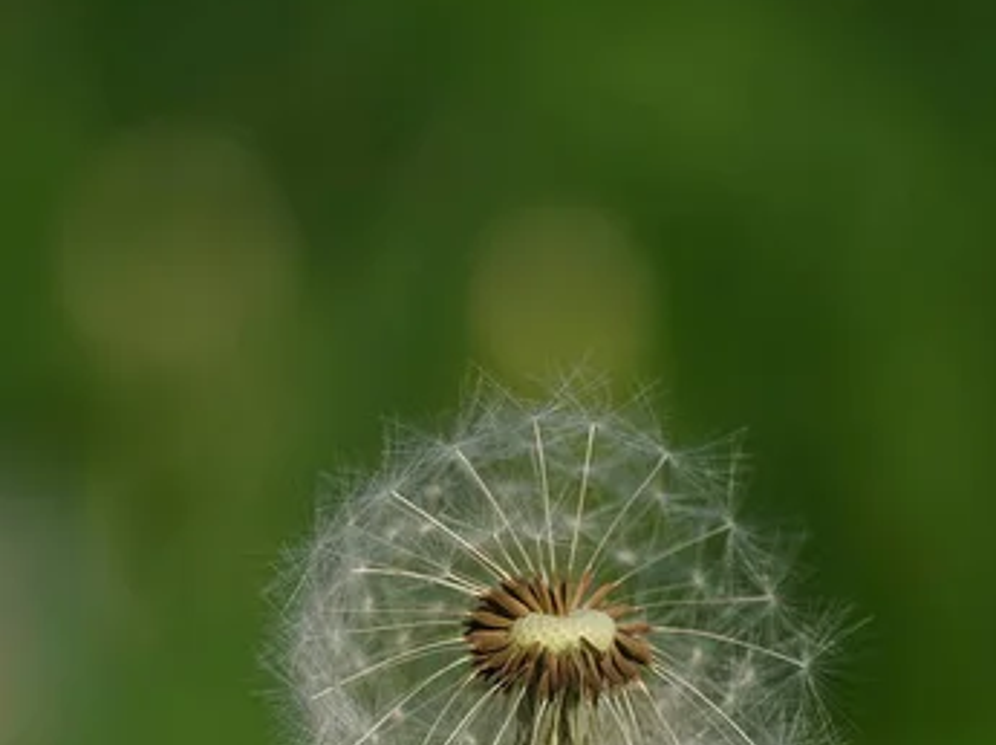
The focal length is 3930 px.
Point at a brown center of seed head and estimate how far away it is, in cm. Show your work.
Location: (555, 636)
Edge pixels: (466, 625), (651, 651)
Size in the image = √((651 − 466)² + (651 − 625)²) = 187 px
Real size ≈ 1.4 cm
Depth = focal length × real size ÷ size in the image = 3930 × 1.4 ÷ 187 = 29.4 cm
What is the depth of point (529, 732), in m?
0.293
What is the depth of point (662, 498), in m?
0.353
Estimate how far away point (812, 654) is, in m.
0.336
